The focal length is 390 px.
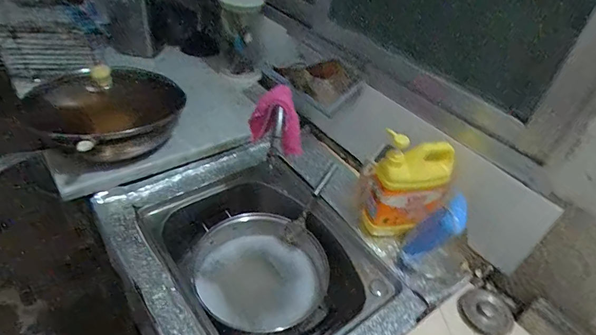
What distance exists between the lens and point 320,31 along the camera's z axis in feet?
3.20

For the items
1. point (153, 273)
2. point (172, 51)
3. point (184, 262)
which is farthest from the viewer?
point (172, 51)

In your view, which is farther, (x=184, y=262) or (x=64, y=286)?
(x=184, y=262)

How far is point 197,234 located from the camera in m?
0.89

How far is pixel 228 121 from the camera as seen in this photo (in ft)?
4.29

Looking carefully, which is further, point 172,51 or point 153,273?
point 172,51

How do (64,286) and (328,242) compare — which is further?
(328,242)

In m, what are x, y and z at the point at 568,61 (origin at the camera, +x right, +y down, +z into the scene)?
(0.426, -0.167, 0.610)

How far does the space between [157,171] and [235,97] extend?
431 mm

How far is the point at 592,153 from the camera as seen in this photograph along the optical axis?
60.9 cm

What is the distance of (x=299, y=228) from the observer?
36.57 inches

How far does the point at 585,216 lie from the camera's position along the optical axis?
25.55 inches

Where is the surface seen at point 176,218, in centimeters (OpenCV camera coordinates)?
(-27.5, 11.6, 87.9)

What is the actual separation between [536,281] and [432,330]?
262 millimetres

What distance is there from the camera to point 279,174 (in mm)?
949

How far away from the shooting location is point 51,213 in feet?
2.53

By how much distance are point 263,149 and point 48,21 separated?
2.184 ft

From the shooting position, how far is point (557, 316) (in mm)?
696

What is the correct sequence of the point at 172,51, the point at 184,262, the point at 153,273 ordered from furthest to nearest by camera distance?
the point at 172,51, the point at 184,262, the point at 153,273

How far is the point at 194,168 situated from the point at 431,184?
542 millimetres

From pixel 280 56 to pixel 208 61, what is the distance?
25.1 centimetres

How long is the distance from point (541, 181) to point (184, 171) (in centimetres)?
73.9

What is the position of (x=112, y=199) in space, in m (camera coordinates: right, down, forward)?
(-0.400, 0.069, 0.833)
